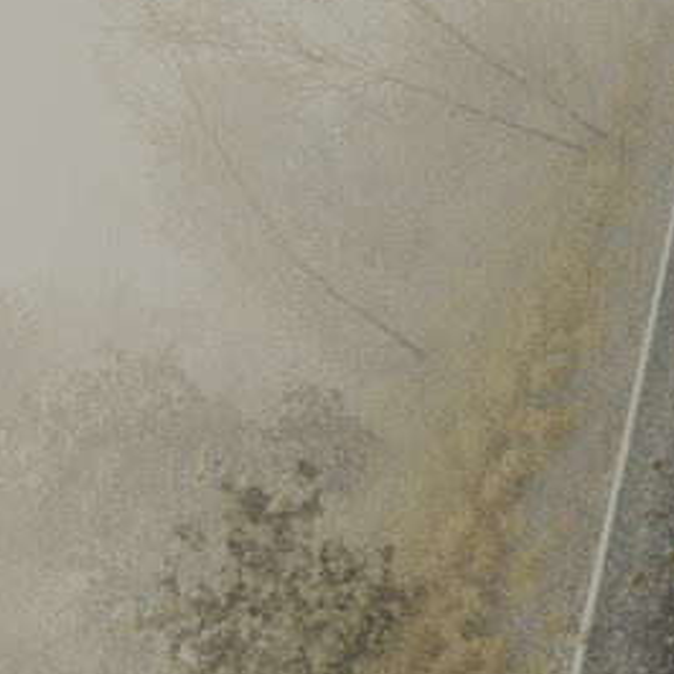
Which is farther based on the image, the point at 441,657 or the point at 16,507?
the point at 16,507

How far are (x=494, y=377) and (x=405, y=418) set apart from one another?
5.79m

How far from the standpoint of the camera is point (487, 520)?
11.0 meters

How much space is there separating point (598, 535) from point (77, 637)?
15543mm

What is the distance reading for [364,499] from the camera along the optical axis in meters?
18.1

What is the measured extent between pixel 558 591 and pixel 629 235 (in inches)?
269

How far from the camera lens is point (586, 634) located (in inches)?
276

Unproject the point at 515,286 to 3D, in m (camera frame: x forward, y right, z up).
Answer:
(17.61, 3.86, 1.04)

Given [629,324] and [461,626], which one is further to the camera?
[629,324]

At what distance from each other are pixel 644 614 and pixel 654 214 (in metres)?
7.78

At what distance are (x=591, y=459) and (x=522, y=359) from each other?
4.13 metres

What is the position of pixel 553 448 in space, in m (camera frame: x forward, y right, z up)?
(10.43, 2.80, -1.48)

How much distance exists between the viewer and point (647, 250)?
11883 mm

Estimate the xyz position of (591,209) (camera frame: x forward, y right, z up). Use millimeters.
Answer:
(16357, 5101, 2492)

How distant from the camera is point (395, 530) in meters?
14.5

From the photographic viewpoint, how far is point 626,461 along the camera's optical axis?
8248 millimetres

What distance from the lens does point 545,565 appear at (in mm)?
8896

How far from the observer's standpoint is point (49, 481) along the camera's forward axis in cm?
1789

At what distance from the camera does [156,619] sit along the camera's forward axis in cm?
981

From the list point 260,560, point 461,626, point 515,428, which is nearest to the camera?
point 461,626

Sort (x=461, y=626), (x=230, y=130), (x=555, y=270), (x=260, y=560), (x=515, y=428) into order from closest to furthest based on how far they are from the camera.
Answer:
(x=461, y=626) → (x=260, y=560) → (x=515, y=428) → (x=555, y=270) → (x=230, y=130)

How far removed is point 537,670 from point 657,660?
6.44ft

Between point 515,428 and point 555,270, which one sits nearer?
point 515,428
